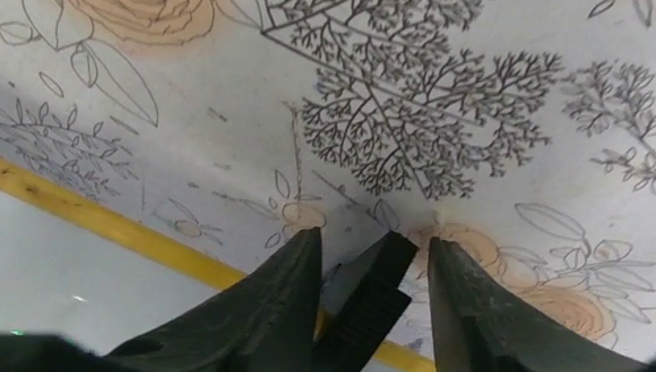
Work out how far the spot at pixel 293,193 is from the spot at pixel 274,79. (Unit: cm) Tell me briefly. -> approx 3.8 centimeters
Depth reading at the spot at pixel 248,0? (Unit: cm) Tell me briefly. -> 11.2 centimeters.
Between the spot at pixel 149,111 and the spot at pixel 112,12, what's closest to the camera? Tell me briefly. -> The spot at pixel 112,12 is the nearer one.
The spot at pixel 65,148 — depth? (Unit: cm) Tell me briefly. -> Close to 16.6 centimeters.
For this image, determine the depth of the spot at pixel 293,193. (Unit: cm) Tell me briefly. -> Depth: 15.4 centimeters.
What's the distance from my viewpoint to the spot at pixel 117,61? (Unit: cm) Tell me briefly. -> The spot at pixel 117,61 sits about 13.4 centimeters away.
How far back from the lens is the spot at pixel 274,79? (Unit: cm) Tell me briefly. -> Somewhere near 12.6 centimeters.
